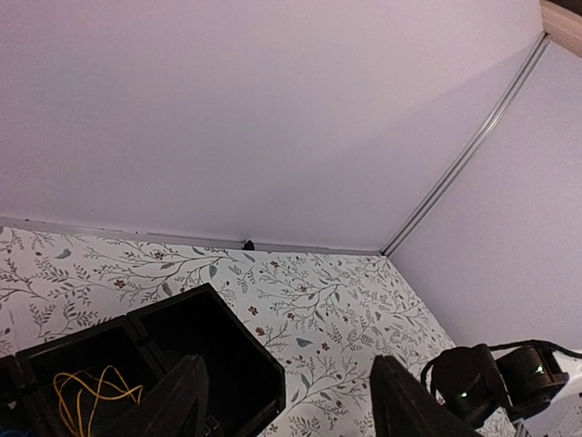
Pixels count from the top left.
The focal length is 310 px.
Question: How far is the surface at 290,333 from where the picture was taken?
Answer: 48.6 cm.

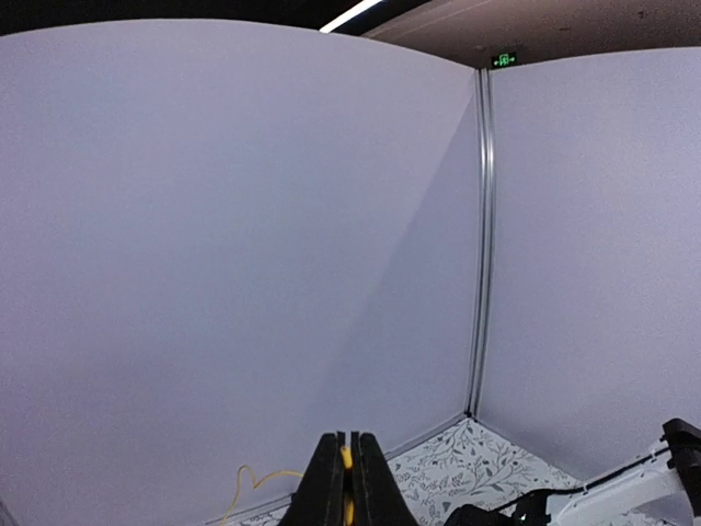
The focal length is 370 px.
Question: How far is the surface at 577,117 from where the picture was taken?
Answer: 64.1 cm.

